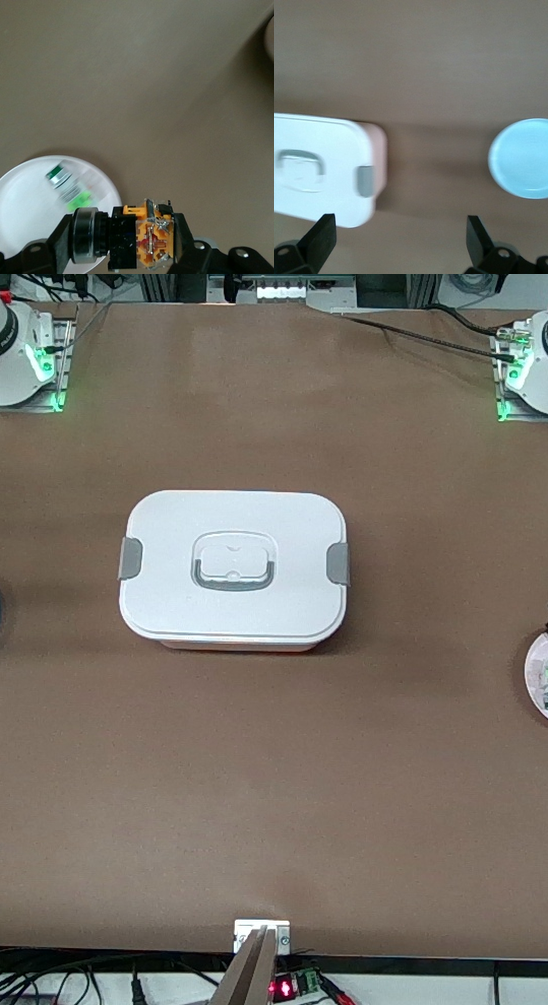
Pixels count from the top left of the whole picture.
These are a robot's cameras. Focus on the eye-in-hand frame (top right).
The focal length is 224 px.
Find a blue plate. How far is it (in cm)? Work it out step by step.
Pixel: (536, 158)
Opposite edges: (537, 118), (537, 198)
Size in the image = 198 - 118 = 80 px
Actual size ≈ 18.4 cm
Distance = focal length × actual size / size in the image = 224 × 18.4 / 80 = 51.5 cm
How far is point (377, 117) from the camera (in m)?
0.58
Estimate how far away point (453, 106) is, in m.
0.53
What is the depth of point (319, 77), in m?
0.60
